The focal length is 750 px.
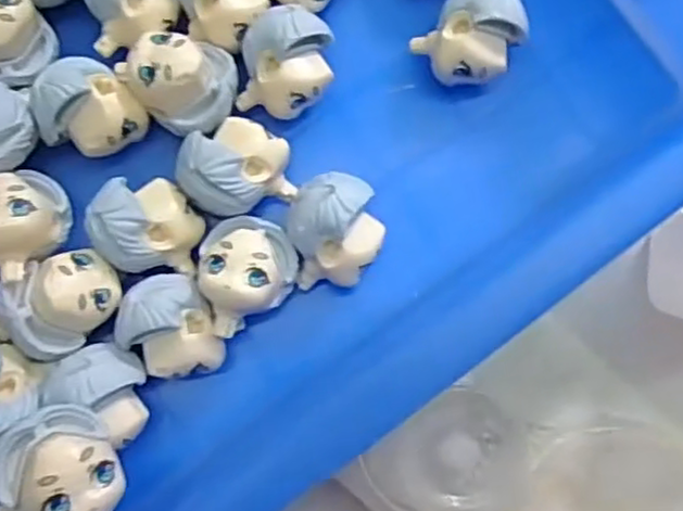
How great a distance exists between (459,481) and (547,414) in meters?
0.046

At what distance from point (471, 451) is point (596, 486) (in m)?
0.053

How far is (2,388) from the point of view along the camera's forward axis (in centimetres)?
17.5

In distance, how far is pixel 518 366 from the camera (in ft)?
0.637

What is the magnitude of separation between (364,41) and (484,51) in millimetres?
36

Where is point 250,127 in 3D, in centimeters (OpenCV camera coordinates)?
(-2.3, -3.2, 18.7)

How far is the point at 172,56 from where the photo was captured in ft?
0.594

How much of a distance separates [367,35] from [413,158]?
3.8 cm

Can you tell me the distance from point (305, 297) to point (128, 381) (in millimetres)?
51

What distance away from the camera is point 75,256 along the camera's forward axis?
18.1 centimetres

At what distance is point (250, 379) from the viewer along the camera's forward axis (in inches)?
7.71

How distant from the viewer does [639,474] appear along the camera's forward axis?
193 mm

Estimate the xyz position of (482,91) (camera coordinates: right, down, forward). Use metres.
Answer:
(0.040, -0.047, 0.211)

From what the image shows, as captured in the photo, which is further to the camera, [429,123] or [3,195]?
[429,123]

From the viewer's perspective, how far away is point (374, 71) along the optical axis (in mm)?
209

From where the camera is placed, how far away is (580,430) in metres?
0.194

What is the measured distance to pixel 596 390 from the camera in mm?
196

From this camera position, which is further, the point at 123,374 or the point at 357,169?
the point at 357,169

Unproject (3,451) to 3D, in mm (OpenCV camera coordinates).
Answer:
(-69, 40, 155)

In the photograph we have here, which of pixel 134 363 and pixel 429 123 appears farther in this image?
pixel 429 123
